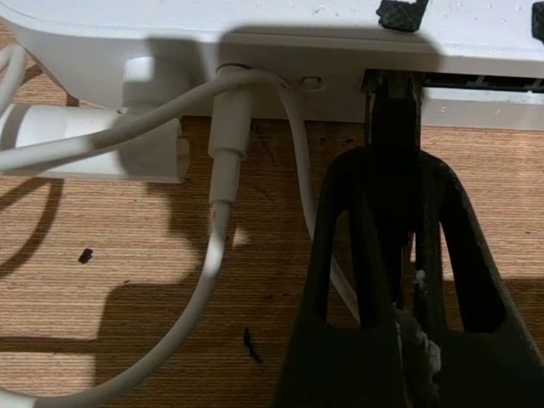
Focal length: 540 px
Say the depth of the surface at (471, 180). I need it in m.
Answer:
Maybe 0.129 m.
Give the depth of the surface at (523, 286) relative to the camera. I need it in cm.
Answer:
Somewhere near 12.1 cm.
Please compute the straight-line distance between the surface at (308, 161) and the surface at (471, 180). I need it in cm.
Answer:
Approximately 4.2 cm.
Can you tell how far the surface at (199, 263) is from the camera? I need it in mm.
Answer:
128 mm.
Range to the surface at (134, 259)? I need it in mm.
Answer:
I'd estimate 129 mm.
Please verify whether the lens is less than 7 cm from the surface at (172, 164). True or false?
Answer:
False.
